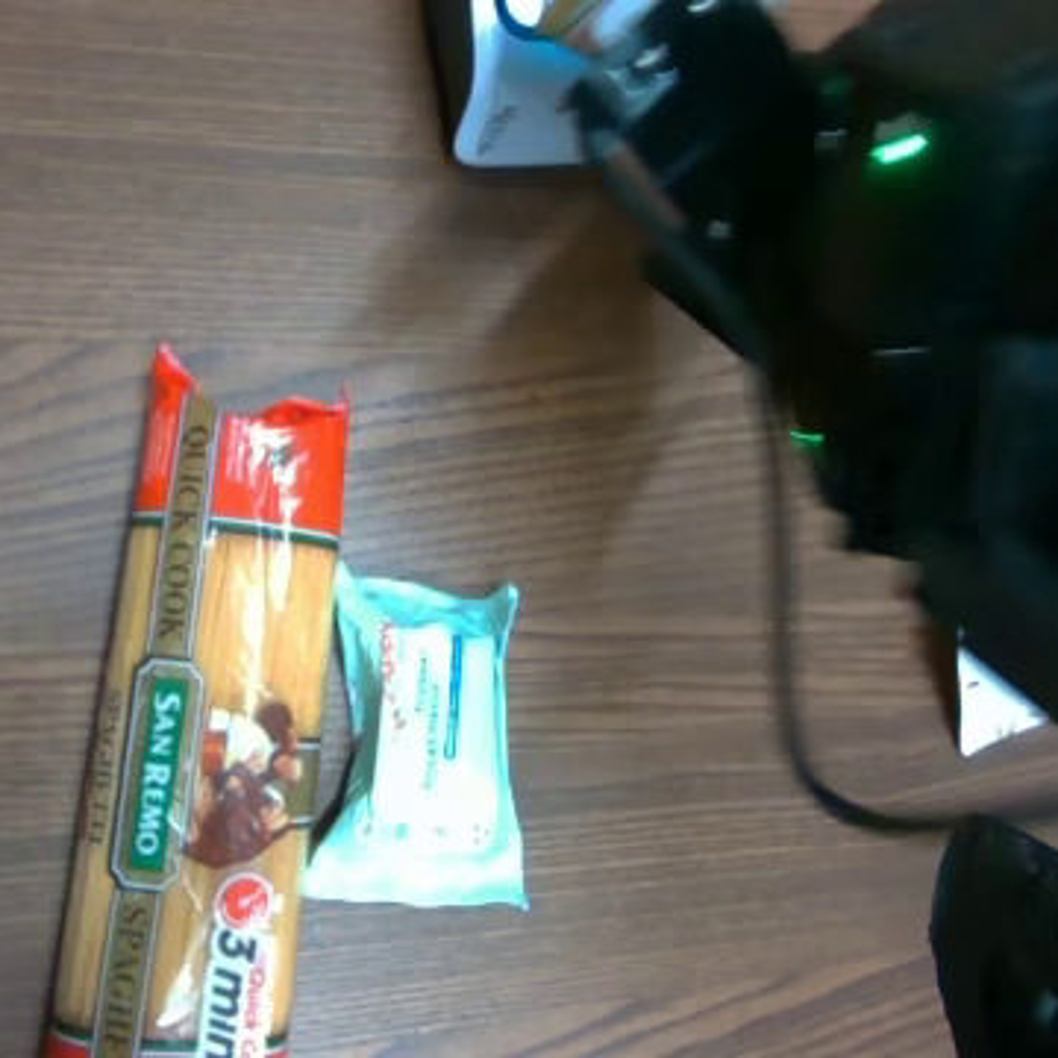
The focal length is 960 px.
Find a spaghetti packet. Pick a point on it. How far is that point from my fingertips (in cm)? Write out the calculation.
Where the fingertips would meet: pixel (409, 869), depth ≈ 9.5 cm
Spaghetti packet: pixel (174, 965), depth ≈ 32.5 cm
Forward = object depth − fingertip depth = 32.5 − 9.5 = 23.0 cm
Right of the fingertips ≈ -8.3 cm
Down from the fingertips ≈ 11.5 cm
Total distance = √(forward² + right² + down²) = √(23.0² + (-8.3)² + 11.5²) = 27.0 cm
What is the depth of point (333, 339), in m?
0.414
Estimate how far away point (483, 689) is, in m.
0.375
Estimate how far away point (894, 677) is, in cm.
46.0
